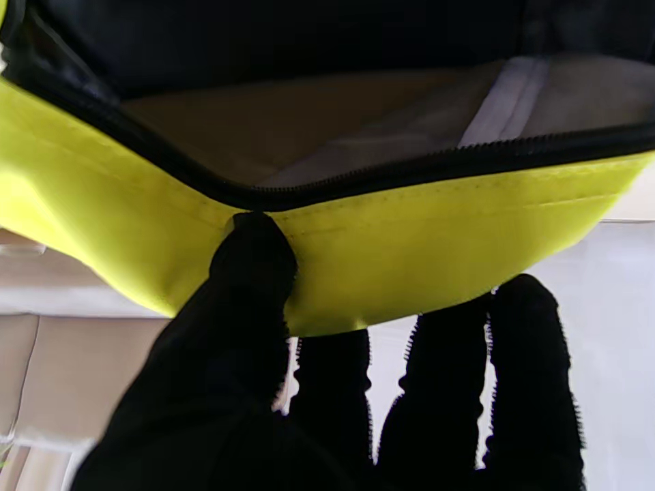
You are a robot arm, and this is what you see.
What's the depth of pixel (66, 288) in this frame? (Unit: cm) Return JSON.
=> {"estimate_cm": 64.7}
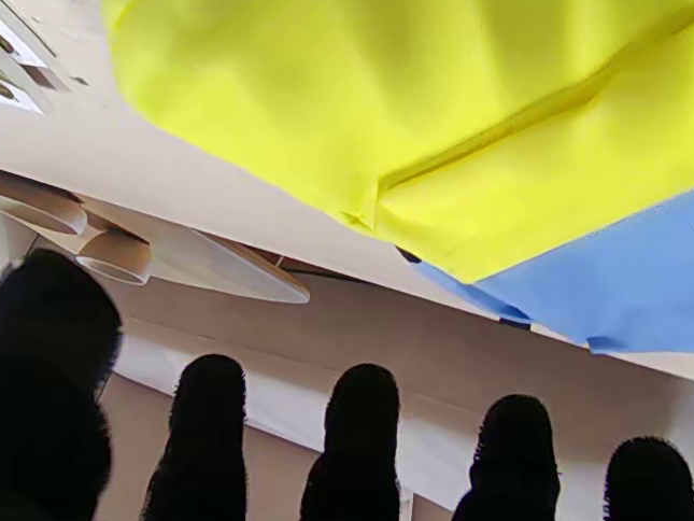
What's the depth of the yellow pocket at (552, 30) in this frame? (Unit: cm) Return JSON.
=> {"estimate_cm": 16.4}
